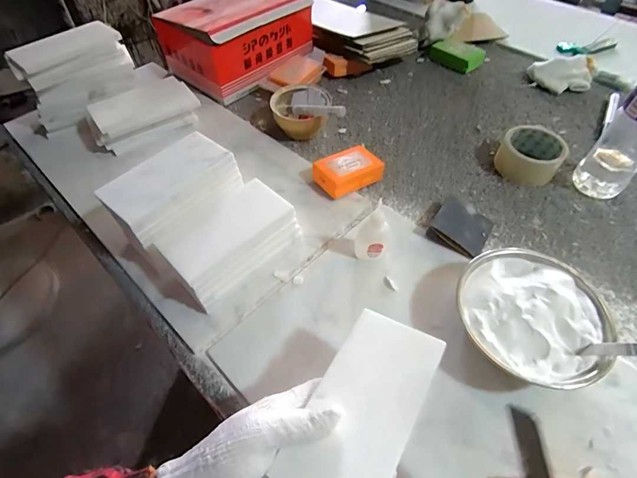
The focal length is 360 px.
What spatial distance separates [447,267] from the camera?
0.457 meters

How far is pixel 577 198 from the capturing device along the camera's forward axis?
0.545 meters

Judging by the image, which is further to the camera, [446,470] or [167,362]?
[167,362]

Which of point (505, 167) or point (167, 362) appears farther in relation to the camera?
point (167, 362)

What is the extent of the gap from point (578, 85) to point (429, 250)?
0.524m

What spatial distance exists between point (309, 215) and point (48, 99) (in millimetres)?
476

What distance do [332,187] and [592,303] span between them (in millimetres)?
329

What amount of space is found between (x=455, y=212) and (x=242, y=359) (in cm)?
32.8

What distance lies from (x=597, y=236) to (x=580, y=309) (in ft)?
0.630

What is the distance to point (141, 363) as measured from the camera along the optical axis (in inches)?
48.49

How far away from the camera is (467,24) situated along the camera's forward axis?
2.857ft

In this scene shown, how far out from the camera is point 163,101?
1.969ft

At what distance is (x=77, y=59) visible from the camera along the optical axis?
56.8 cm

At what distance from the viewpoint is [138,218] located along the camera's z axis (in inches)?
15.95

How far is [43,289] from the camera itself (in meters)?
1.337

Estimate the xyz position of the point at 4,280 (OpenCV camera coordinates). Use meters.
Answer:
(-1.263, 0.165, 1.460)

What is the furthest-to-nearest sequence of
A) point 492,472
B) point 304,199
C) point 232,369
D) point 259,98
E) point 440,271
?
point 259,98, point 304,199, point 440,271, point 232,369, point 492,472

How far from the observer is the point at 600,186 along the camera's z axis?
0.536 meters

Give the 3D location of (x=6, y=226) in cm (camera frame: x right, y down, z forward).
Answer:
(-161.5, -6.6, 187.7)

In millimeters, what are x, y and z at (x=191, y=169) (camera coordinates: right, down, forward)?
(-156, -85, 447)

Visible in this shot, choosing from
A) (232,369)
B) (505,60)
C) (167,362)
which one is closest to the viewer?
(232,369)

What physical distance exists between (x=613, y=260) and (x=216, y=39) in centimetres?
67.2

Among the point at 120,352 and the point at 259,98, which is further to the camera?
the point at 120,352
